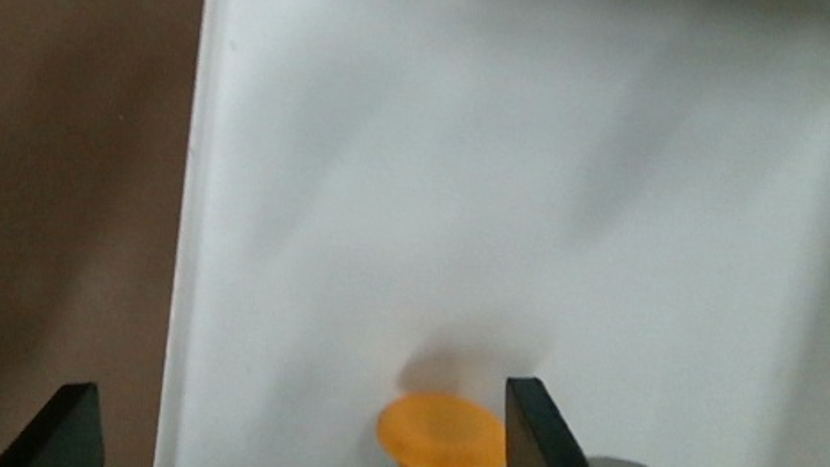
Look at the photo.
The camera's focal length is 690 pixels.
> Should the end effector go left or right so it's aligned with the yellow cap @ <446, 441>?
right
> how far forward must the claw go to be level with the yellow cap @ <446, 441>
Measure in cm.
around 4 centimeters
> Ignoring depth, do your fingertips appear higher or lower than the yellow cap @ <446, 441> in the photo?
higher
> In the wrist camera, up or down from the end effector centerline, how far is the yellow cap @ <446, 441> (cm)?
down by 3 centimeters
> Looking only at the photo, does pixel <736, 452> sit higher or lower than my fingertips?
lower
